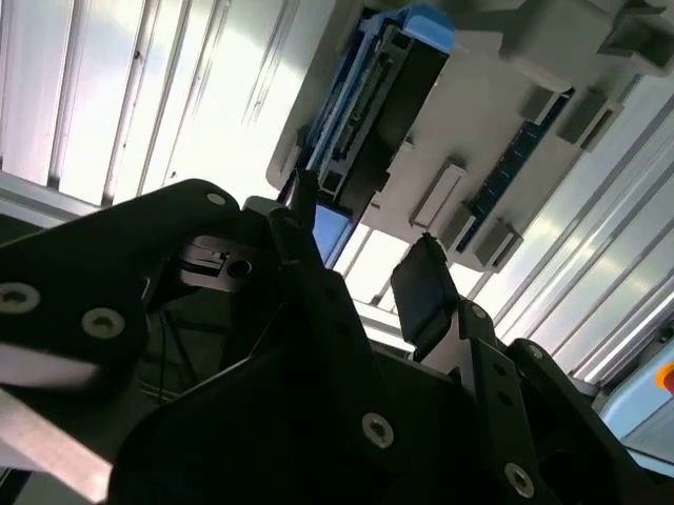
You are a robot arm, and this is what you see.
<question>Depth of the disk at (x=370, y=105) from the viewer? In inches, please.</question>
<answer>5.8</answer>
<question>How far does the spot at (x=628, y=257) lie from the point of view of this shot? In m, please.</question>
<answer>0.368</answer>
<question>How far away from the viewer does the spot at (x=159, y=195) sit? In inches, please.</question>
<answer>3.7</answer>
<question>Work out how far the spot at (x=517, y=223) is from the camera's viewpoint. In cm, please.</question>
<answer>34.0</answer>
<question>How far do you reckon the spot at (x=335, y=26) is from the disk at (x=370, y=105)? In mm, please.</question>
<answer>153</answer>
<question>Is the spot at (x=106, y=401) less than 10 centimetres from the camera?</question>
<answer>yes</answer>
